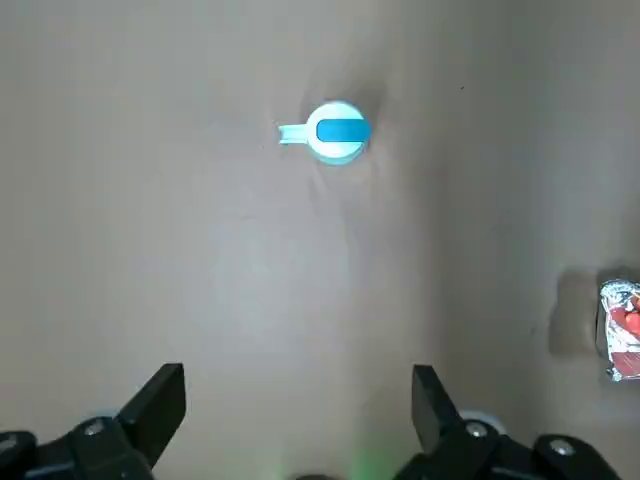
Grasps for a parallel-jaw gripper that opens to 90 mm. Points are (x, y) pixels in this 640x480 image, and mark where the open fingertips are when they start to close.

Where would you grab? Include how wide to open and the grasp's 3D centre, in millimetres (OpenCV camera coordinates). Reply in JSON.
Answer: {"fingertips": [[298, 136], [378, 128]], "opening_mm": 85, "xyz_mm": [17, -121, 414]}

